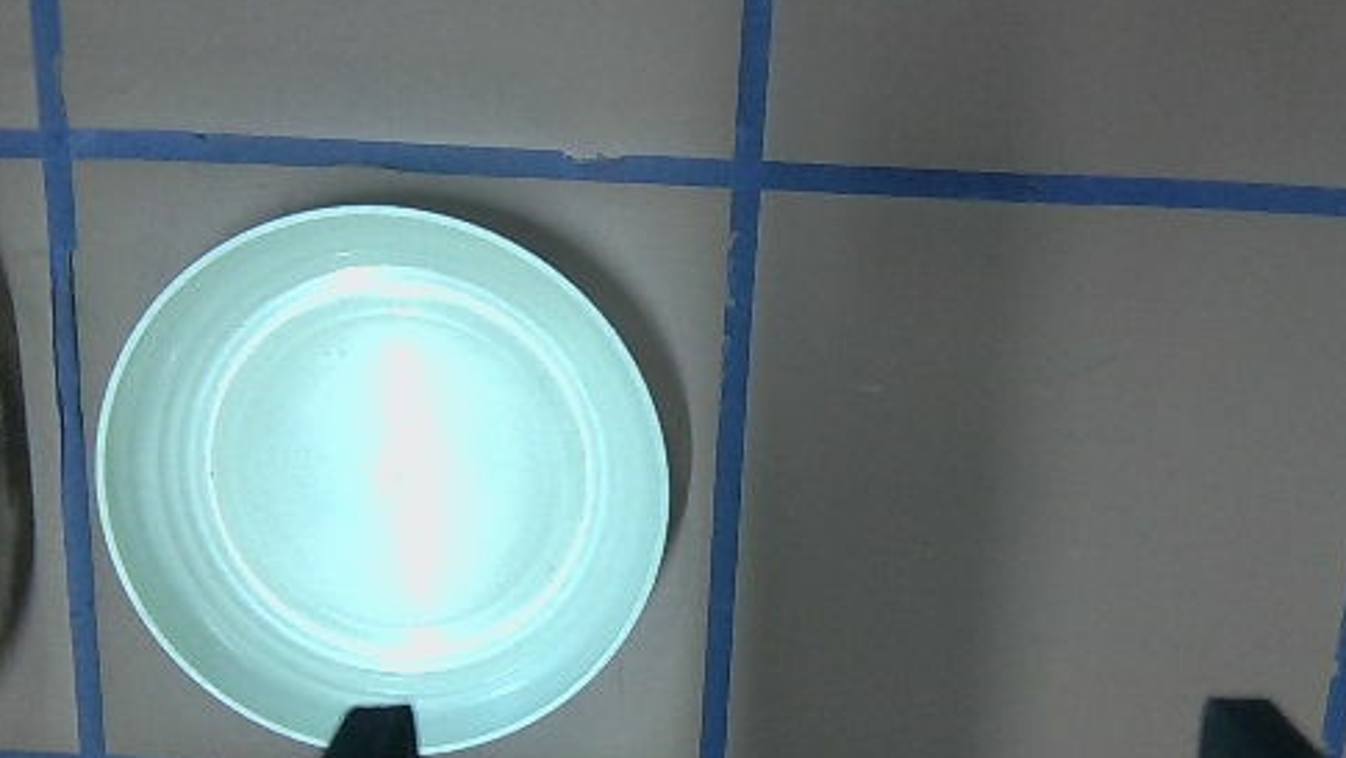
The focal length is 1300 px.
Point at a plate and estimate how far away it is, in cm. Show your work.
Pixel: (387, 453)
Edges: (98, 478), (667, 478)
Size in the image = 667 − 98 = 569 px
Physical size ≈ 19.8 cm
Depth = focal length × physical size ÷ size in the image = 1300 × 19.8 ÷ 569 = 45.2 cm
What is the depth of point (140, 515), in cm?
45.7
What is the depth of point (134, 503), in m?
0.456
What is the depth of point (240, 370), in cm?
45.5
